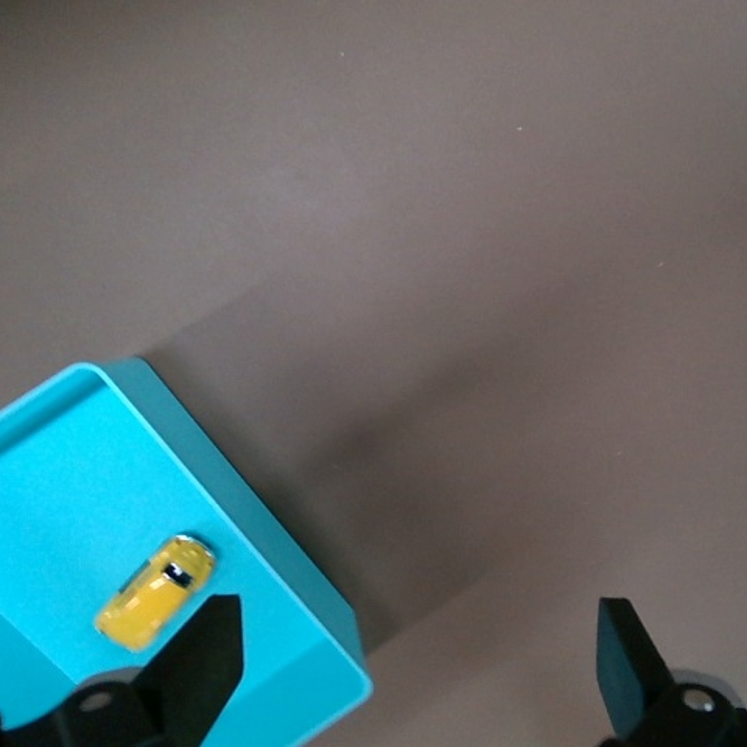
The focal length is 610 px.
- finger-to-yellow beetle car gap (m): 0.40
